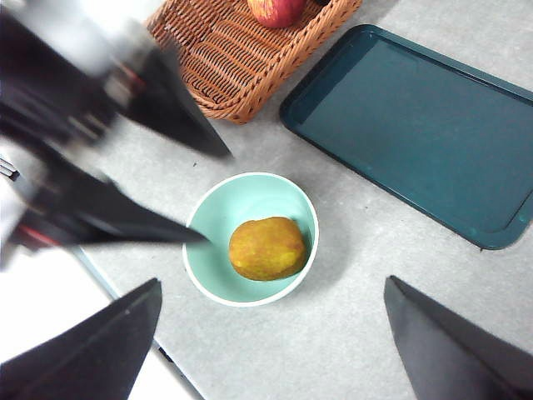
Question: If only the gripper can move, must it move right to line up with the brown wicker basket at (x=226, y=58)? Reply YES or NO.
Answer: NO

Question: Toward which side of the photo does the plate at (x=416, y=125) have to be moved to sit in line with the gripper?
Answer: left

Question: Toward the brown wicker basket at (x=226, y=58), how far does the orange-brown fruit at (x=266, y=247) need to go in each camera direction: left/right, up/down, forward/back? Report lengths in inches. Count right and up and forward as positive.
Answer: (-2.1, 8.6, 6.1)

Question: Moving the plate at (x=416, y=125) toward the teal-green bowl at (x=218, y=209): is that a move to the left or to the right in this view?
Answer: left

